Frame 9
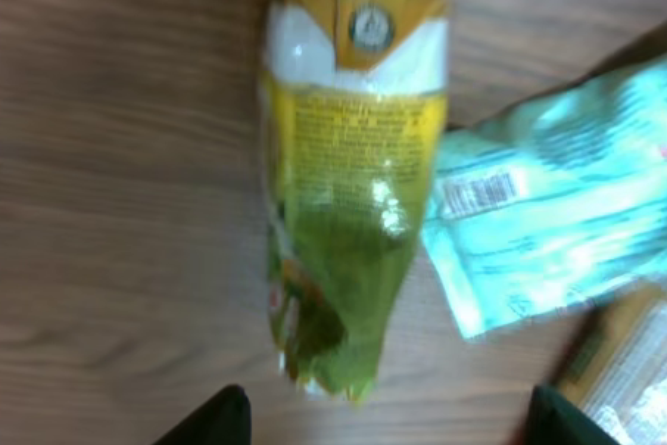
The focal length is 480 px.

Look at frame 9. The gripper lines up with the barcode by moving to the right.
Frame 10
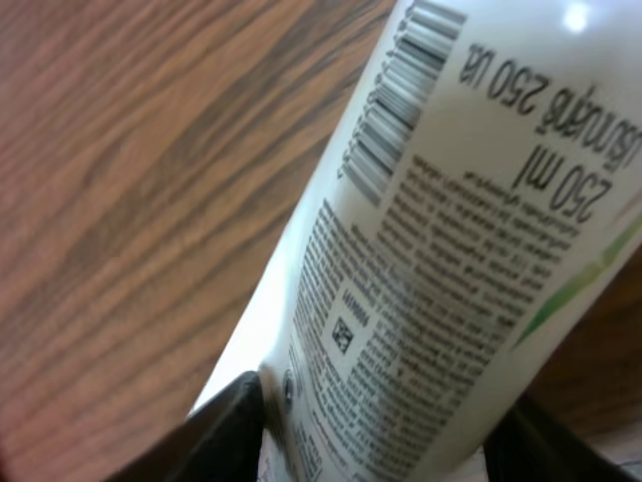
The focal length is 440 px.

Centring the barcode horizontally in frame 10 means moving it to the left.
